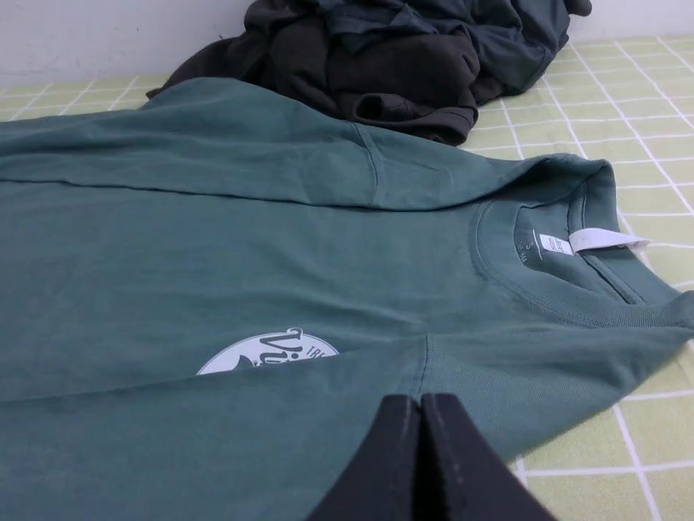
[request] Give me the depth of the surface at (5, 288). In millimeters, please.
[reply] The depth is 437 mm.
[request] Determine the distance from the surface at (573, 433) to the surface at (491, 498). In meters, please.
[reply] My estimate is 0.231 m.
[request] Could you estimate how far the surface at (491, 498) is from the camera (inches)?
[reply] 3.1 in.
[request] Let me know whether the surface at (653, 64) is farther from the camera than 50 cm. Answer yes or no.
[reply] Yes.
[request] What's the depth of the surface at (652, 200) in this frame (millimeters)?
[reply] Around 438 mm.
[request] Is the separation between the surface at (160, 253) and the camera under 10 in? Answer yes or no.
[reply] No.
